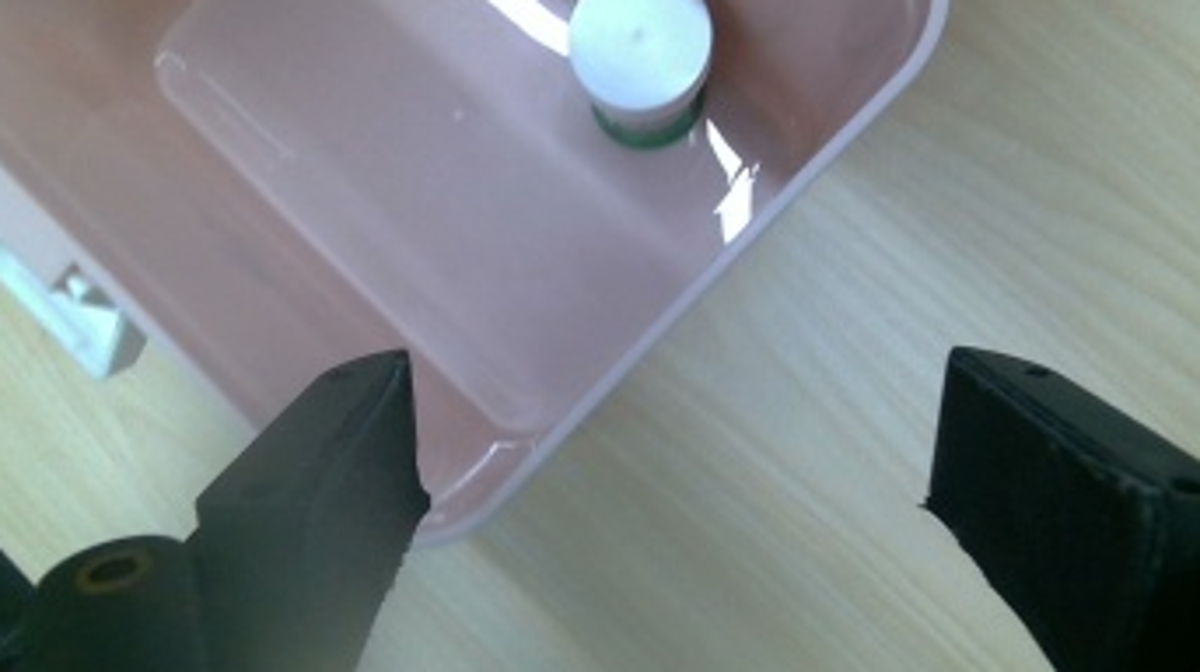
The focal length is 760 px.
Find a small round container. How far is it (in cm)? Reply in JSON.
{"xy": [641, 19], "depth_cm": 20.9}
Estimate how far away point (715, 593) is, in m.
0.27
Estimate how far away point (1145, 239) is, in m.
0.26
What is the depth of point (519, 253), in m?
0.27
